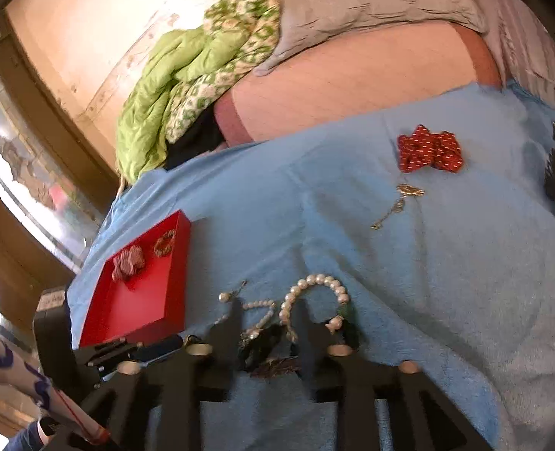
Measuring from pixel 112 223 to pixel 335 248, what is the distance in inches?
31.55

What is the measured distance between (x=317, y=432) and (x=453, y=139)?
1.119ft

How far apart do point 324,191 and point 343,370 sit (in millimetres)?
268

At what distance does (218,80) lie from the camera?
1.753 ft

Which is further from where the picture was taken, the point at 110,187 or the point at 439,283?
the point at 110,187

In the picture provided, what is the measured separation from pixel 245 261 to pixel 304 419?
19.5 centimetres

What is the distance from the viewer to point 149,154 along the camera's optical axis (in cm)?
70.3

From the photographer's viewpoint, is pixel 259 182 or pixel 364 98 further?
pixel 364 98

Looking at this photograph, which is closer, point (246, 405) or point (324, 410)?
point (324, 410)

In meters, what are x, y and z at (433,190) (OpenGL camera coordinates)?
(0.179, 0.044, -0.226)

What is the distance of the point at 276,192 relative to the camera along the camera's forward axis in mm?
365

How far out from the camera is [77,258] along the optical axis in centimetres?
85.9

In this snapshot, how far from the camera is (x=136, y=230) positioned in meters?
0.526

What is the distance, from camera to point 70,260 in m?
0.820

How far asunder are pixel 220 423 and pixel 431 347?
182 mm

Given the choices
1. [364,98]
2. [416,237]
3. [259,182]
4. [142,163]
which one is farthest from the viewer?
[142,163]

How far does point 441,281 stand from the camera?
0.158m

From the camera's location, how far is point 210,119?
2.128 feet

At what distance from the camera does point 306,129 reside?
0.520 m

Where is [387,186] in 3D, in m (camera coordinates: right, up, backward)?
(0.135, 0.049, -0.264)

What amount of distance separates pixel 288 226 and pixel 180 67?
636 mm

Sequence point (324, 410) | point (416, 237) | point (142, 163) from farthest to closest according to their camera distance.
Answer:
point (142, 163) → point (416, 237) → point (324, 410)

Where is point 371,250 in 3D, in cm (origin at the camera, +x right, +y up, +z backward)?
(9.2, -2.3, -21.7)
